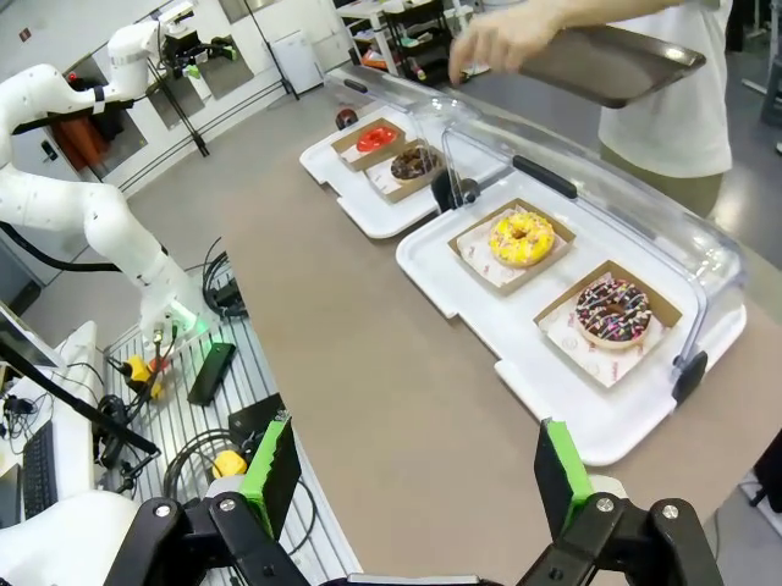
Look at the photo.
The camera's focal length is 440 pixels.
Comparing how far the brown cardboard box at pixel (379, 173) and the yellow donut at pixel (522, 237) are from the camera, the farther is the brown cardboard box.
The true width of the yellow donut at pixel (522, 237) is 93 mm.
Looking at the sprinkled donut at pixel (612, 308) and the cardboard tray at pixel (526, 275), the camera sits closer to the sprinkled donut.
